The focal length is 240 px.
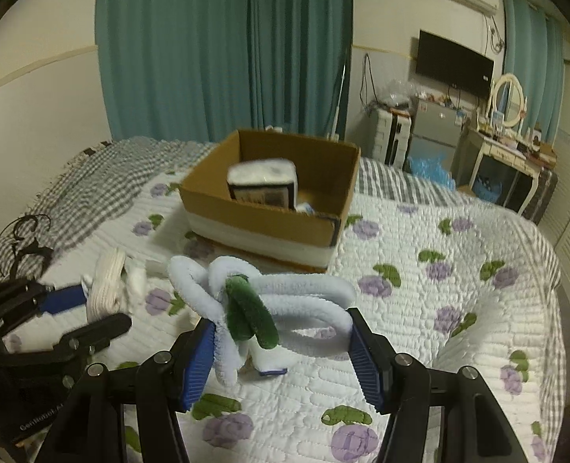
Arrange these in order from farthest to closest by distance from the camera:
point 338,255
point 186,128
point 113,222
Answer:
point 186,128 > point 113,222 > point 338,255

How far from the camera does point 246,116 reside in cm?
204.4

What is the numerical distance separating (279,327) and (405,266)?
0.290 meters

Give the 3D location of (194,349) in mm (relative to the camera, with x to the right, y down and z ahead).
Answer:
(-33, 42, 76)

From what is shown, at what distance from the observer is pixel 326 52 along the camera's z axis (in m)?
1.665

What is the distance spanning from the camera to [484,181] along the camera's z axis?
4.999 ft

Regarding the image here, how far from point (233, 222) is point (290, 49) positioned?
2.133m

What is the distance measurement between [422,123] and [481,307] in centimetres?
167.5

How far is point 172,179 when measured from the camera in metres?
0.487

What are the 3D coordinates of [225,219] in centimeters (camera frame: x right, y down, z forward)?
(-7.4, -1.6, 29.8)

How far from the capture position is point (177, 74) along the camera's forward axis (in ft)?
3.612

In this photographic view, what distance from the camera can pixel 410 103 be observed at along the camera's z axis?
4.704ft

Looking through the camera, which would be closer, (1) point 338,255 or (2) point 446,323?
(2) point 446,323

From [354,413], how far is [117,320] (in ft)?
0.719

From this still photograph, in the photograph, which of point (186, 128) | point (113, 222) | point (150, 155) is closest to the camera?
point (113, 222)

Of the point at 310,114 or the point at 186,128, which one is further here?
the point at 310,114

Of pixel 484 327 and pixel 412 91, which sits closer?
pixel 484 327

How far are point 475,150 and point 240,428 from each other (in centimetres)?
218.9

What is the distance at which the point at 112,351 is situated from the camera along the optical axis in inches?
8.59

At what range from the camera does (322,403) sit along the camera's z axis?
0.621 ft

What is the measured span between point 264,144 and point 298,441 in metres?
0.425

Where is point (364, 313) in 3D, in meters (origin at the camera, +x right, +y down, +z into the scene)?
(0.099, 0.100, 0.276)

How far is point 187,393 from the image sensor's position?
0.059 m
